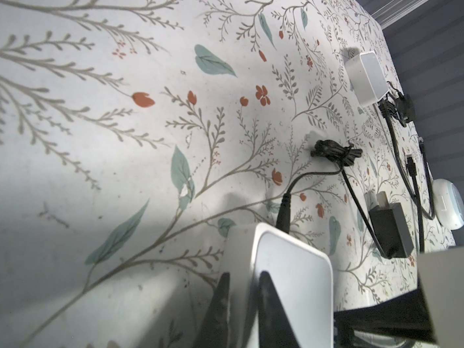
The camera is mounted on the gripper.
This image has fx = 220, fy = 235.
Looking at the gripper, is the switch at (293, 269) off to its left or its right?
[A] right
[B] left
[A]
